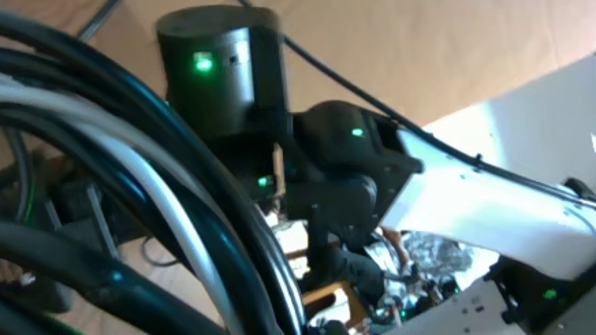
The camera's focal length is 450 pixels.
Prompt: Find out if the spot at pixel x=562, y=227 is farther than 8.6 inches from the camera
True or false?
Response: true

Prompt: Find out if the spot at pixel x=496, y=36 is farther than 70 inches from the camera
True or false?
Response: false

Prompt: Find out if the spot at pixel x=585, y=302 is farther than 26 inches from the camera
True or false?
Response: false

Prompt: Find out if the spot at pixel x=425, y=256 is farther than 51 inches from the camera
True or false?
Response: true

